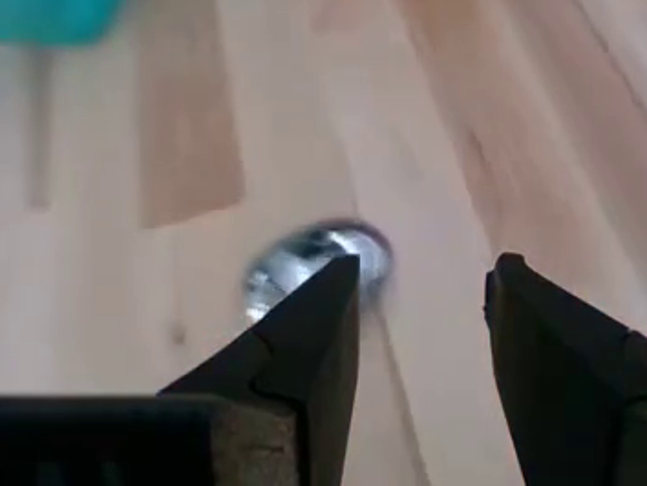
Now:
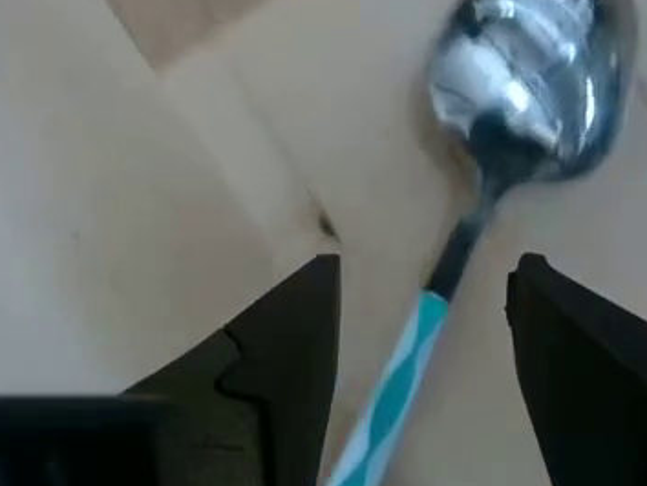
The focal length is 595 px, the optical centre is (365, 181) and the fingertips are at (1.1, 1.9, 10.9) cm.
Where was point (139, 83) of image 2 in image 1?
[133, 234]
